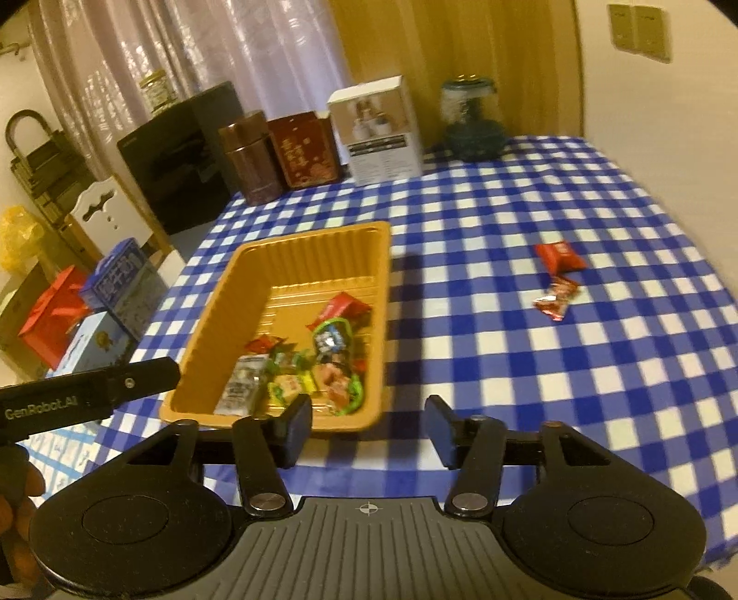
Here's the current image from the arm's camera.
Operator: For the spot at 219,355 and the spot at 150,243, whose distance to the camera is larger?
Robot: The spot at 150,243 is the farther one.
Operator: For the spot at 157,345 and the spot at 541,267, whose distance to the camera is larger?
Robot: The spot at 157,345 is the farther one.
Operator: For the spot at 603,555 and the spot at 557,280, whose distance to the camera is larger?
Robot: The spot at 557,280 is the farther one.
